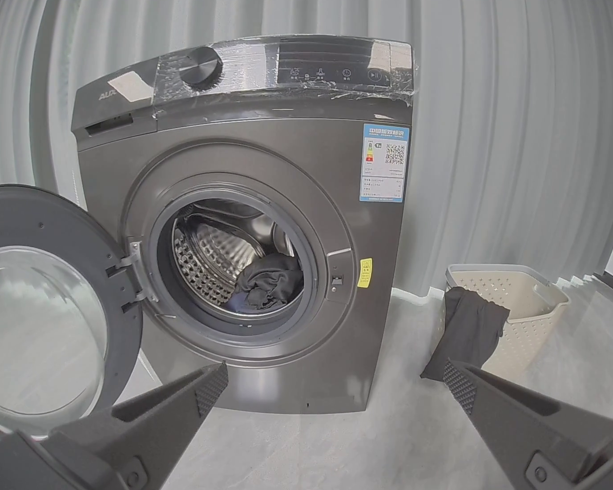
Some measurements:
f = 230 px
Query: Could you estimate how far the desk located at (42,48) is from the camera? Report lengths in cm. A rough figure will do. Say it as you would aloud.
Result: Not in this picture
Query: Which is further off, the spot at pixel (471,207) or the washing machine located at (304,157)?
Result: The spot at pixel (471,207)
